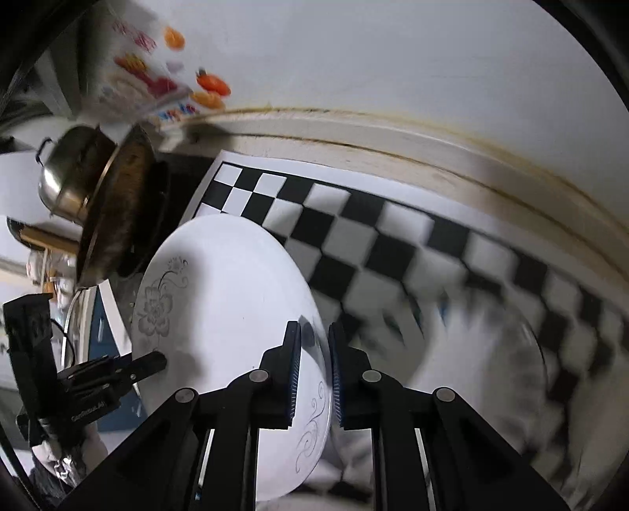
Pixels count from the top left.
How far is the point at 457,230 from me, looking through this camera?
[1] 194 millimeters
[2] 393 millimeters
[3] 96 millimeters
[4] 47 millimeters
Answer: 1
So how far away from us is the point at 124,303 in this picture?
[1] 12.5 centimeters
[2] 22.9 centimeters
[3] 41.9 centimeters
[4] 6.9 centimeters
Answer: 3
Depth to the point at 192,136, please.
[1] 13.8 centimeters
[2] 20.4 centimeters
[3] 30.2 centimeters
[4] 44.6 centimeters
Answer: 4
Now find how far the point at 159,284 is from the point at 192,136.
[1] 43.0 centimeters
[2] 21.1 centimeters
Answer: 1
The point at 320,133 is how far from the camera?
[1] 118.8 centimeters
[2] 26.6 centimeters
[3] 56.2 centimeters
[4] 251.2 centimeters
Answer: 2
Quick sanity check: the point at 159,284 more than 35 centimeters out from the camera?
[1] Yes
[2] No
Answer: 2
